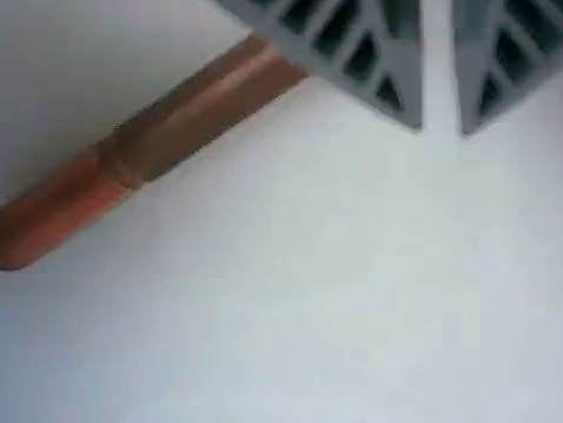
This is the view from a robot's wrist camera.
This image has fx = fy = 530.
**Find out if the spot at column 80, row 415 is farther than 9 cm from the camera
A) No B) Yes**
B) Yes

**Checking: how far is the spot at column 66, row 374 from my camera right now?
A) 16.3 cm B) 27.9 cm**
A) 16.3 cm

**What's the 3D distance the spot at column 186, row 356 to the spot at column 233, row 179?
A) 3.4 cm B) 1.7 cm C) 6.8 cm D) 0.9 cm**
C) 6.8 cm

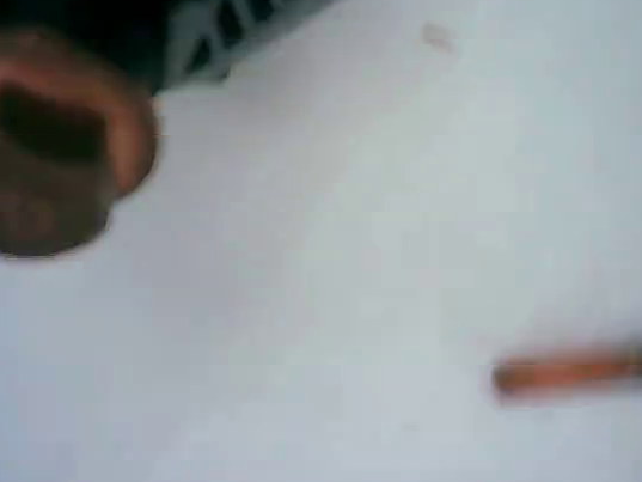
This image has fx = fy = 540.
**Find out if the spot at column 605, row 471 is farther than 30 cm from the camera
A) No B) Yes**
A) No

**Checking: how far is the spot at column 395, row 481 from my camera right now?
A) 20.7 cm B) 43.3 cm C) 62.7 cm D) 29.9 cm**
A) 20.7 cm

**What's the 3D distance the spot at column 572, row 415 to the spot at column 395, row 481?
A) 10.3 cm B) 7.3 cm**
B) 7.3 cm

